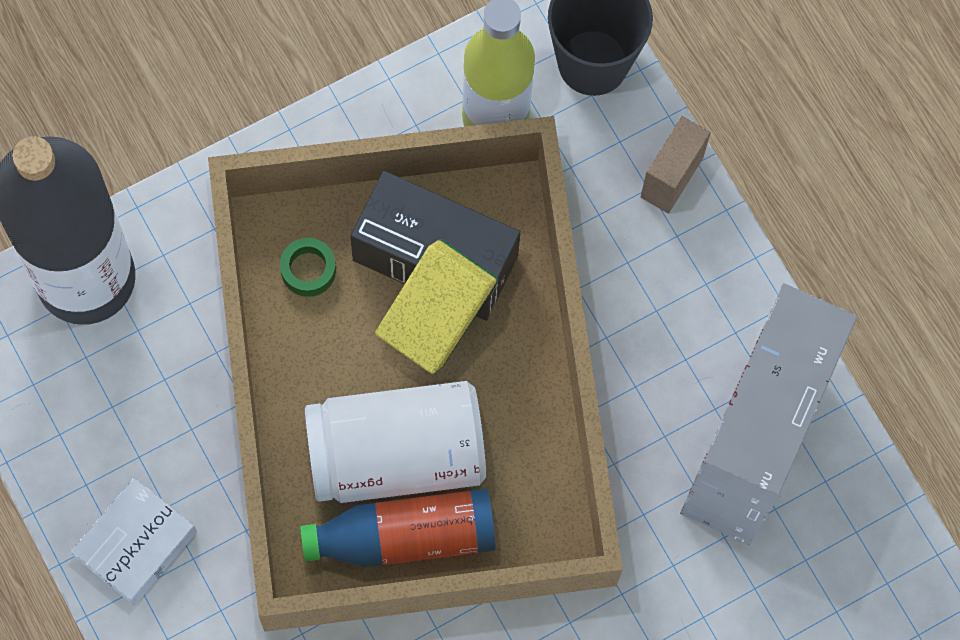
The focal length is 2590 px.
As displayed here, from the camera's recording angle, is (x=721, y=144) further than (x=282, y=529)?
Yes

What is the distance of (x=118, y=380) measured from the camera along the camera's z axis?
223.6 centimetres

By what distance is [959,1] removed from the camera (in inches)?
130.44

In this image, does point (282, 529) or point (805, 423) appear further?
point (282, 529)

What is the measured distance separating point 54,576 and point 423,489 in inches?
12.71

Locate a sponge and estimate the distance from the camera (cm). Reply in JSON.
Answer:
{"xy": [436, 305], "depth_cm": 216.5}

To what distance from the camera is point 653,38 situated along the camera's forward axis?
3.29 m

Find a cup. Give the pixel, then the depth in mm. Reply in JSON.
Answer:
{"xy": [598, 40], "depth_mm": 2328}

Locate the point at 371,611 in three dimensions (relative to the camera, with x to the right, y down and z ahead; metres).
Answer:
(-0.090, 0.243, 2.152)

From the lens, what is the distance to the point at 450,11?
3297mm

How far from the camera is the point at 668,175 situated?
7.301 feet

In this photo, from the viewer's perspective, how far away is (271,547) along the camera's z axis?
86.39 inches

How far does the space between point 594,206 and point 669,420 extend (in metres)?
0.20

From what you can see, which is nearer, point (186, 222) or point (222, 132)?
point (186, 222)

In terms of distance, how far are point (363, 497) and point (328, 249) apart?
0.758ft

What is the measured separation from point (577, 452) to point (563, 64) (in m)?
0.34

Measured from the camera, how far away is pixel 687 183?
7.525 feet

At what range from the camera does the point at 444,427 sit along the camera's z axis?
213.5 centimetres

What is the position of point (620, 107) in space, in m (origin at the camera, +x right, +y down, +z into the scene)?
(0.126, -0.190, 2.315)
